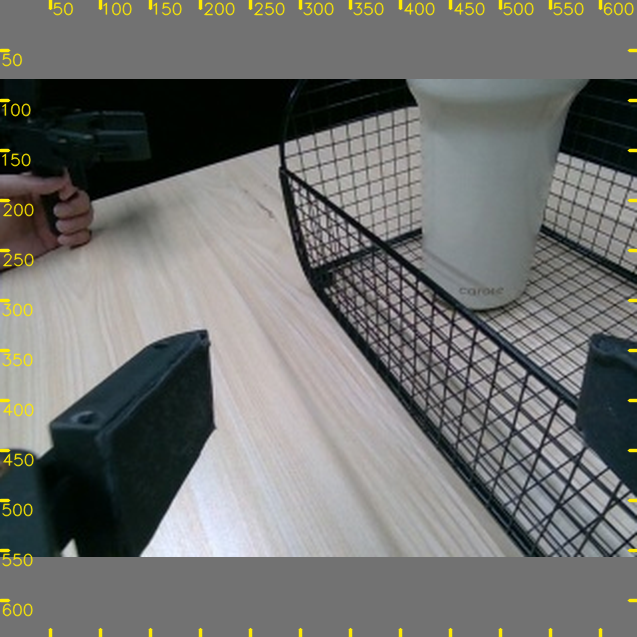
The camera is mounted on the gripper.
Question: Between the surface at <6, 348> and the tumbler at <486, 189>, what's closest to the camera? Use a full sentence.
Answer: For the surface at <6, 348> versus the tumbler at <486, 189>, closer to the camera is the tumbler at <486, 189>.

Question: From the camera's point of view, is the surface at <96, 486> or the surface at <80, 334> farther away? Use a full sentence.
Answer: Comparing the surface at <80, 334> with the surface at <96, 486>, the object at greater depth is the surface at <80, 334>.

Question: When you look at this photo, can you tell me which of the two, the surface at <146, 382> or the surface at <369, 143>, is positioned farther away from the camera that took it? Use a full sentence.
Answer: Ranking the surface at <146, 382> and the surface at <369, 143> by depth, the farther comes out as the surface at <369, 143>.

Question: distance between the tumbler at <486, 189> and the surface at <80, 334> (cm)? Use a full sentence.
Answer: A string stretched from the tumbler at <486, 189> to the surface at <80, 334> would measure 32.2 centimeters.

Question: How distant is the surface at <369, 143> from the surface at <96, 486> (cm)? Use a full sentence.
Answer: Measured in 3D, the distance from the surface at <96, 486> to the surface at <369, 143> is 59.5 centimeters.

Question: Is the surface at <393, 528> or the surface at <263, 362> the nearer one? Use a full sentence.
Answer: Of the surface at <393, 528> and the surface at <263, 362>, the one in front from the camera's view is the surface at <393, 528>.

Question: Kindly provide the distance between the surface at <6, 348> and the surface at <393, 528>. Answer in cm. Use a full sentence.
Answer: Taking depth into account, the surface at <6, 348> and the surface at <393, 528> are 33.1 centimeters apart.

